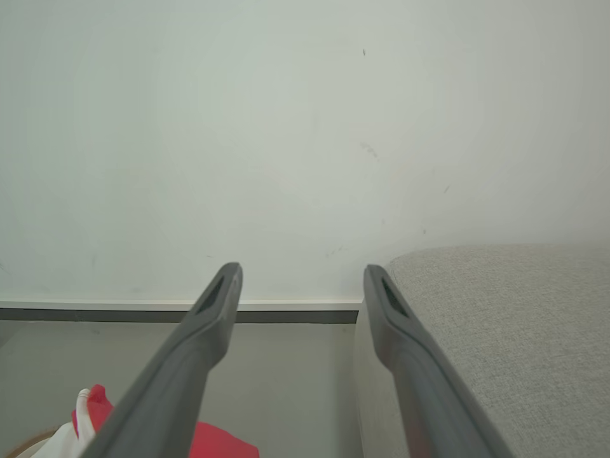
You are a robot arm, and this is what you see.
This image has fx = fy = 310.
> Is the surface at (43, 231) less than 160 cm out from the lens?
yes
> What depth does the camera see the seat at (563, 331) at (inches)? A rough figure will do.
That's 10 in.
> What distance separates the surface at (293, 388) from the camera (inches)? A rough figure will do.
The camera is 24 in from the surface at (293, 388).
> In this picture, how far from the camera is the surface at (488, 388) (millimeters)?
About 227 mm.
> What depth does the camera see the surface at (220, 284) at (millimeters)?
I'd say 93 mm.
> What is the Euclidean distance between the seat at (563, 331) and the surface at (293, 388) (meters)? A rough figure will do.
approx 0.50 m
